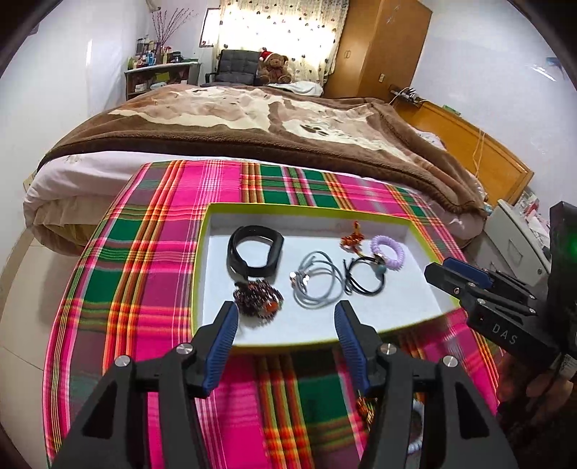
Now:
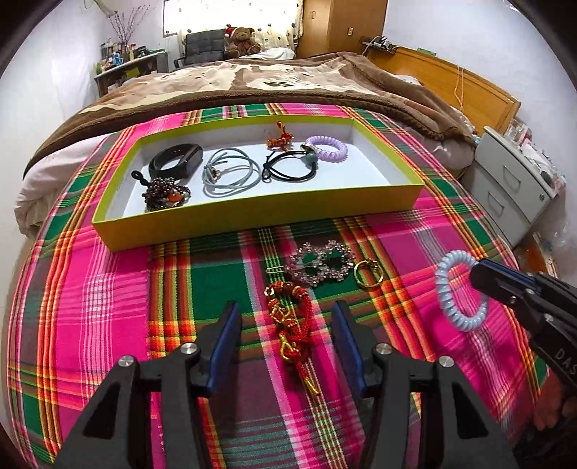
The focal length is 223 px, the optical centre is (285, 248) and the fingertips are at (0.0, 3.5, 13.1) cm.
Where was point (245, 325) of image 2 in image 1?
[342, 425]
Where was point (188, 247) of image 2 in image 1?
[291, 363]
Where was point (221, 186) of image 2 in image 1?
[312, 298]
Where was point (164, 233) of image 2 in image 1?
[267, 349]
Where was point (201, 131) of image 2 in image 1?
[279, 214]
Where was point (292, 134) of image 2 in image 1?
[363, 235]
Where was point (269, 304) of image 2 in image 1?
[361, 409]
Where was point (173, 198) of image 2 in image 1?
[270, 308]
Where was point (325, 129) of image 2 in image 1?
[386, 227]
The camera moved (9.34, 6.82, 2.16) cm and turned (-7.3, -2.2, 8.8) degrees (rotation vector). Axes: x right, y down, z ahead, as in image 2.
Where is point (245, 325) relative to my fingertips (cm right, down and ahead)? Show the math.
In image 1: (342, 425)
Lens distortion: too large to triangulate
Depth by eye: about 12.2 cm
Right of the camera: about -2.3 cm
Down from the camera: about 4.5 cm
From the fingertips = (right, down, depth) - fingertips = (-2.3, 4.5, 12.2) - (0.0, 3.5, 13.1) = (-2.3, 1.0, -0.9) cm
Between the fingers? maybe
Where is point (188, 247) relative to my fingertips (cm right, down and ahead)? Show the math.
In image 1: (291, 363)
Lens distortion: small
Without the rotation = (291, 363) rotated by (7.3, 2.2, -8.8) degrees = (314, 327)
Parallax in x = 314 - 188 = 126 px
Pixels from centre = 314 - 285 = 29 px
Depth = (focal length * move right - pixels from centre * move ahead) / parallax = (223 * 9.34 - 29 * 2.16) / 126 = (2082.82 - 62.64) / 126 = 2020.18 / 126 = 16.0 cm
Right of the camera: about -7.4 cm
Down from the camera: about -0.1 cm
From the fingertips = (right, down, depth) - fingertips = (-7.4, -0.1, 16.0) - (0.0, 3.5, 13.1) = (-7.4, -3.6, 2.9) cm
Between the fingers? no
